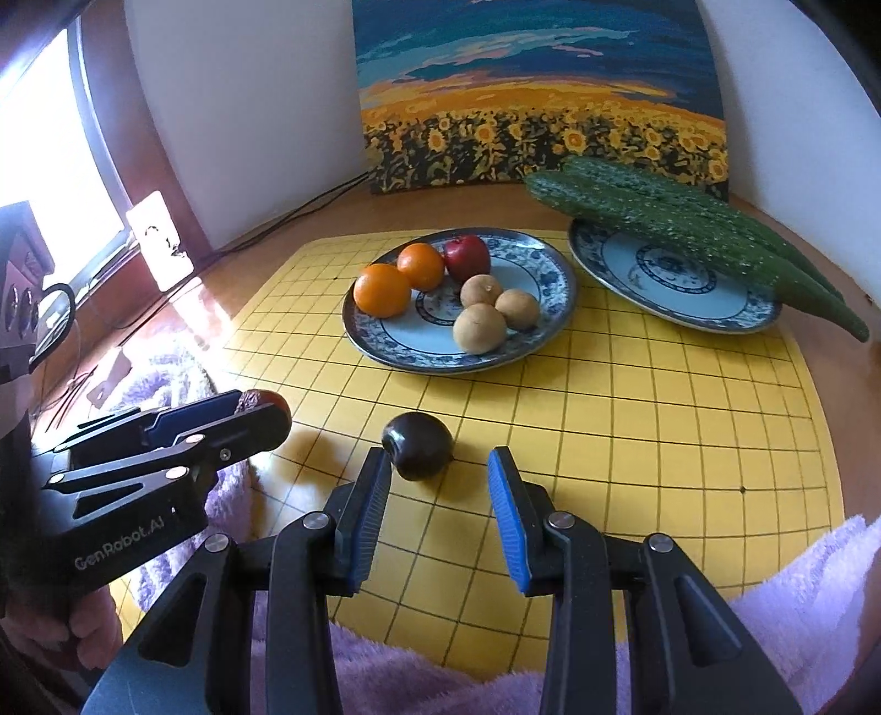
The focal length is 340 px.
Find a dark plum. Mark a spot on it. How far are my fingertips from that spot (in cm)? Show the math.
Where the fingertips would meet: pixel (444, 462), depth ≈ 12.9 cm
Dark plum: pixel (418, 446), depth ≈ 12.8 cm
Ahead = object depth - fingertip depth = 12.8 - 12.9 = -0.1 cm
Right of the fingertips ≈ -1.0 cm
Down from the fingertips ≈ -0.7 cm
Straight-line distance = sqrt(ahead^2 + right^2 + down^2) = sqrt((-0.1)^2 + (-1.0)^2 + (-0.7)^2) = 1.2 cm
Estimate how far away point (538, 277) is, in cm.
21.3
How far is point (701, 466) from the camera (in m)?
0.116
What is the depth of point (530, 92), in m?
0.296
